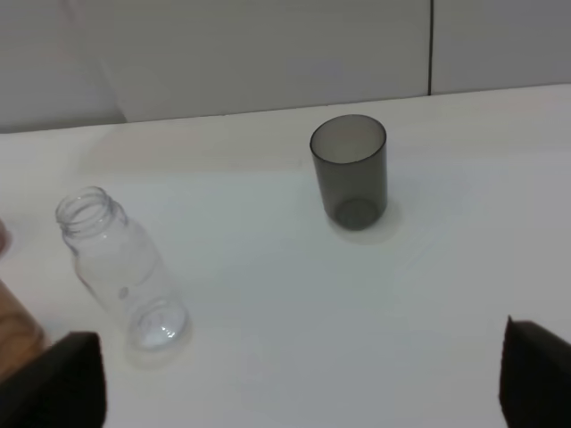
**Is the grey cup near [350, 170] more than 10 cm wide, edge to edge?**
No

**Can u tell how long the grey cup near [350, 170] is
Use centimetres. No need to be exact.**
12

